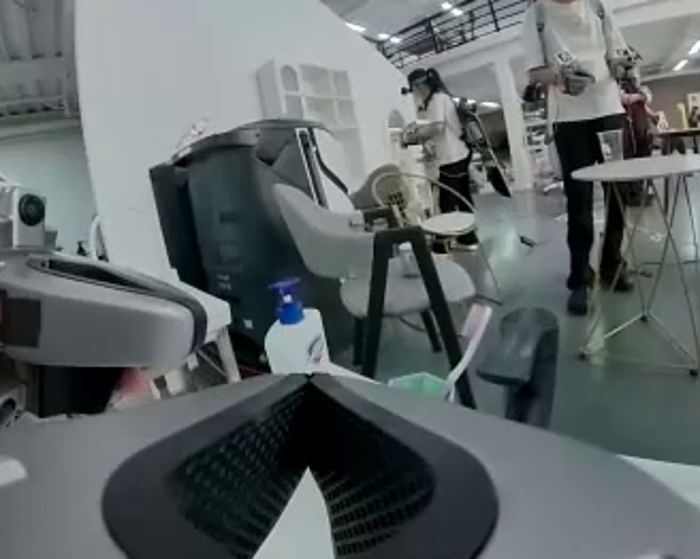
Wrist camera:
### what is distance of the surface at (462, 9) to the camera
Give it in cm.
471.8 cm

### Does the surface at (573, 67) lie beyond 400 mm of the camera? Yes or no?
Yes

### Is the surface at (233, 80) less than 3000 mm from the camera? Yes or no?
Yes

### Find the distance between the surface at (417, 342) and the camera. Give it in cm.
152.1 cm

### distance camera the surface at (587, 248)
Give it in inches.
57.3 in

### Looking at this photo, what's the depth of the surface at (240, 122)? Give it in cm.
228.6 cm

